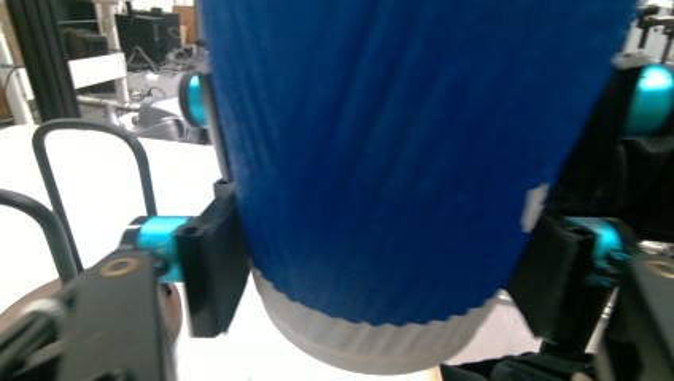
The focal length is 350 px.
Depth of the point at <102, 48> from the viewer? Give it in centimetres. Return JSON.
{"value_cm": 225.0}
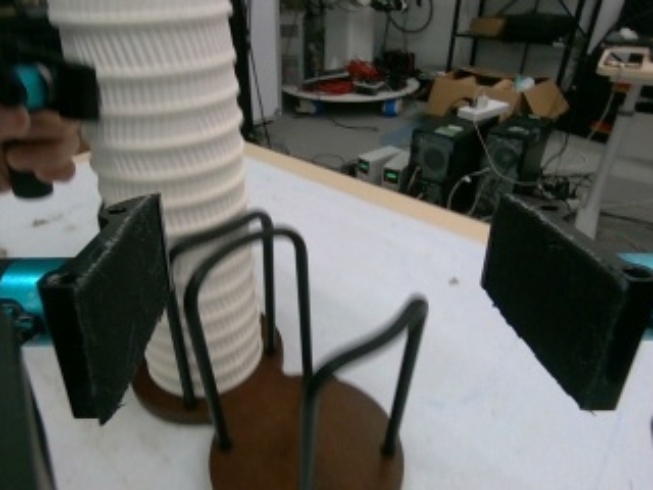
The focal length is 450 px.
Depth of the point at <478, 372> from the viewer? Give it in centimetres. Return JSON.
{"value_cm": 31.1}
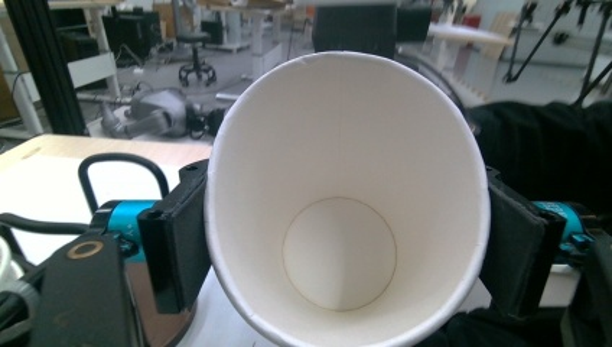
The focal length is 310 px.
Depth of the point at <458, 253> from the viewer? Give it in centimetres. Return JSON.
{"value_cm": 8.6}
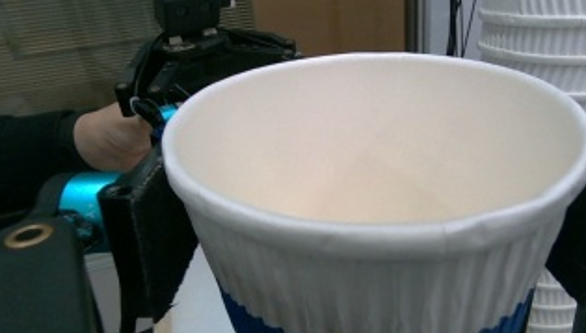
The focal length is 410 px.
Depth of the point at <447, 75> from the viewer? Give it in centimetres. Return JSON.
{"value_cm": 9.1}
